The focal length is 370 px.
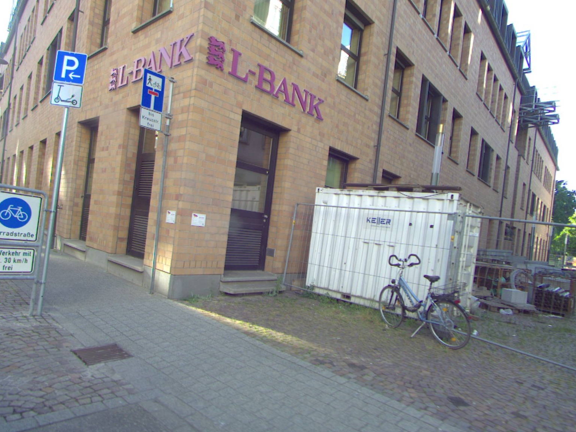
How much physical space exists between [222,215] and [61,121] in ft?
27.1

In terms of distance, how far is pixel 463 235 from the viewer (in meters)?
6.94

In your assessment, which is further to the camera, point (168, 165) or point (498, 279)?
point (498, 279)

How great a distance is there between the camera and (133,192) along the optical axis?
8.37 meters

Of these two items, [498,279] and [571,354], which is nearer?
[571,354]

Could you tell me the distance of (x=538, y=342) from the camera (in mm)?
6599

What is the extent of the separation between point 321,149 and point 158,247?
464cm

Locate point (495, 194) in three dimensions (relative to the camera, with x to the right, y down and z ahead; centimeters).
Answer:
(1299, -128, 2378)

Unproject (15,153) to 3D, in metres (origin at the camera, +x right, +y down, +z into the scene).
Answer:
(-15.22, -3.37, 20.25)

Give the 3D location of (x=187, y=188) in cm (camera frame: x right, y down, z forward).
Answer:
(-176, -47, 642)

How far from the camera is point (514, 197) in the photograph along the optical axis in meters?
29.8

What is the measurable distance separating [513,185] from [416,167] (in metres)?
18.4

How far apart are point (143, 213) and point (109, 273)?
1473 millimetres

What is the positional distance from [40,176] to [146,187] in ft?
31.0

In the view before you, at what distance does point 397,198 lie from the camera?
7.35 meters

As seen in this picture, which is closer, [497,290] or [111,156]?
[111,156]

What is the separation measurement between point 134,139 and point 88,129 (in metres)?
3.01

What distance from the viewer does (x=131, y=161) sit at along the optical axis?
830 cm

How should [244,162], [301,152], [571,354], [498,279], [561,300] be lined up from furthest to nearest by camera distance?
1. [498,279]
2. [561,300]
3. [244,162]
4. [301,152]
5. [571,354]

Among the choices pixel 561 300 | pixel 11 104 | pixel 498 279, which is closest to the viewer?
pixel 561 300

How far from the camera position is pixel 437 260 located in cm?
684

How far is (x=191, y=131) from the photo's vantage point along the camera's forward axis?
6436 millimetres

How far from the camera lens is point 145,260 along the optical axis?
7.05 metres
